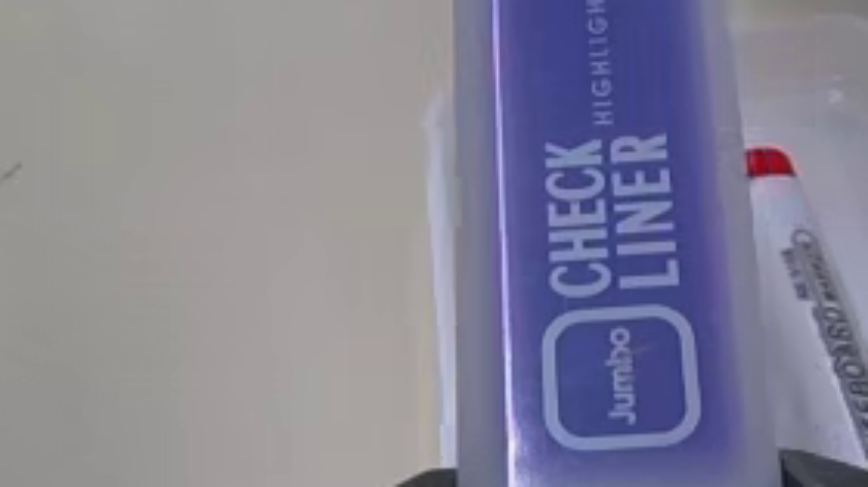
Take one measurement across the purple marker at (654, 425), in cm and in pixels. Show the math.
Actual size ~ 2.3 cm
Edge pixels: (459, 430), (769, 423)
Apparent size = sqrt((769 - 459)**2 + (430 - 423)**2) = 310 px
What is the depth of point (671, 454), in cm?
8.9
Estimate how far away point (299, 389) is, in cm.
21.3
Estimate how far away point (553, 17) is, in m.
0.105
